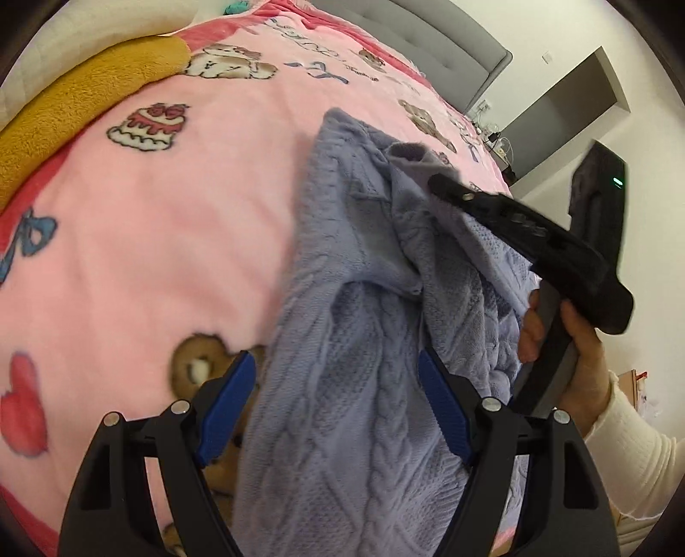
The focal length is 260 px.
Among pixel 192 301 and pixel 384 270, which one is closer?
pixel 192 301

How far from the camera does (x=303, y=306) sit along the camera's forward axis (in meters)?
0.184

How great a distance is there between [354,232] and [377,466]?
0.664 ft

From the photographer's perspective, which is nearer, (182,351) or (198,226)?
(182,351)

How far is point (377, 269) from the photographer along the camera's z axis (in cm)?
22.7

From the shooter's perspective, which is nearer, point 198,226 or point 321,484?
point 321,484

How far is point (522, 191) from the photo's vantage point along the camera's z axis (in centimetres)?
225.3

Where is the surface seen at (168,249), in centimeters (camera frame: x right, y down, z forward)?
(-13.1, -2.9, 16.8)

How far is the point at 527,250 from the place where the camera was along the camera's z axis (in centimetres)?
12.2

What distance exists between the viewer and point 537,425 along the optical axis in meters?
0.061

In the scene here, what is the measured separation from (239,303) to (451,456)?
9.42 inches

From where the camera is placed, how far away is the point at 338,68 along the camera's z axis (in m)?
0.533

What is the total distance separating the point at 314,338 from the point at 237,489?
0.115m

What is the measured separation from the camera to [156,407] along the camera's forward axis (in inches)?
4.98

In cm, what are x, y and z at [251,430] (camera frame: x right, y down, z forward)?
(-5.2, 8.3, 13.0)

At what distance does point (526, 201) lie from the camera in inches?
88.31

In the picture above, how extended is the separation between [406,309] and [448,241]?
8.6 centimetres
